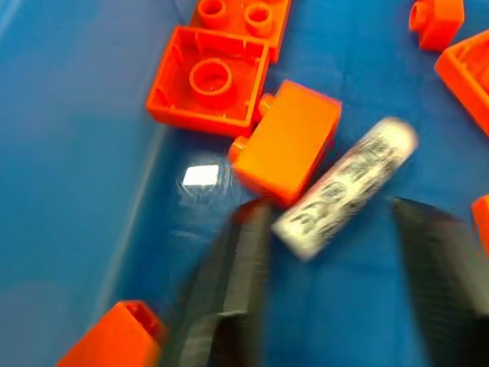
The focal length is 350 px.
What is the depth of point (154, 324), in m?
0.089
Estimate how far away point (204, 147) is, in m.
0.119
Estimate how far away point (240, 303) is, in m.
0.061
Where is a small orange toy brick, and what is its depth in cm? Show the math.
Location: (275, 161)
Edge pixels: (254, 191), (310, 90)
Size in the image = √((310 - 254)² + (191 - 90)²) = 115 px
True size ≈ 3.5 cm
Depth = focal length × true size / size in the image = 350 × 3.5 / 115 = 10.7 cm
